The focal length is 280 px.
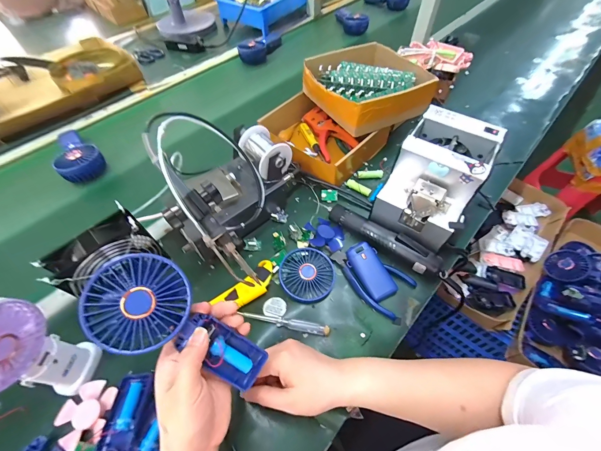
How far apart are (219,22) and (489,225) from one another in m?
1.12

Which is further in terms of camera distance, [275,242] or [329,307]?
[275,242]

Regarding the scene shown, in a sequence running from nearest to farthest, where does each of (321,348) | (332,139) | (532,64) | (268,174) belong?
(321,348) → (268,174) → (332,139) → (532,64)

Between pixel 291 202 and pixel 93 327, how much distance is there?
1.199 feet

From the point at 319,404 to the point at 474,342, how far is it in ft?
2.22

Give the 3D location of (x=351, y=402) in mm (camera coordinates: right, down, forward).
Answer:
(60, 210, 334)

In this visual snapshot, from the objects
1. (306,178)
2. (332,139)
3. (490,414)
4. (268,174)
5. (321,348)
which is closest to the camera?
(490,414)

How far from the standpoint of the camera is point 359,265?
450 mm

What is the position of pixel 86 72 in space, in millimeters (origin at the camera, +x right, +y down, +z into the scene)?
(-583, -417, 768)

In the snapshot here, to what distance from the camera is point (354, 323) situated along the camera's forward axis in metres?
0.41

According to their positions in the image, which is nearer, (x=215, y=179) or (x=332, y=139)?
(x=215, y=179)

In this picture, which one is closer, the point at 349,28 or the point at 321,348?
the point at 321,348

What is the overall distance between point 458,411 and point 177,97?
95.3 cm

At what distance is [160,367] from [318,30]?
1149mm

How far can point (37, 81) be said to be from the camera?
0.82 m

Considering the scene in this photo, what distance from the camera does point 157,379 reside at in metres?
0.27

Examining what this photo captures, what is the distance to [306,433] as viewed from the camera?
340 mm

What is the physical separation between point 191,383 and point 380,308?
27.3 centimetres

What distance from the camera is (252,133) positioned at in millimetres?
462

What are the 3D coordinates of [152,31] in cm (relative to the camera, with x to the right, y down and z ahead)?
(-51.2, -67.0, 97.5)

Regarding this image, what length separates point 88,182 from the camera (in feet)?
1.88

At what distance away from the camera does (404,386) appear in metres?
0.34

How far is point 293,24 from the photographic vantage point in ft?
3.43
